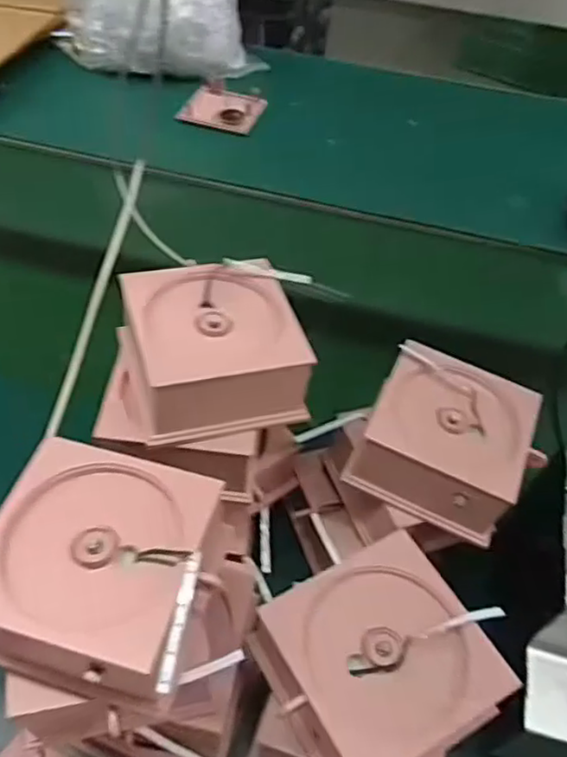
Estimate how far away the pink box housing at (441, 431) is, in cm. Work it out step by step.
Opposite edges: (370, 411), (523, 482)
Actual size ≈ 12.1 cm
Size in pixels = √((523 - 370)² + (482 - 411)²) = 169 px
Focal length ≈ 680 px
Distance = focal length · actual size / size in pixels = 680 · 12.1 / 169 = 48.7 cm
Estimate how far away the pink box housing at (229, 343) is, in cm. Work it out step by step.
Opposite edges: (128, 358), (317, 359)
Actual size ≈ 12.7 cm
Size in pixels = √((317 - 128)² + (359 - 358)²) = 189 px
Distance = focal length · actual size / size in pixels = 680 · 12.7 / 189 = 45.7 cm
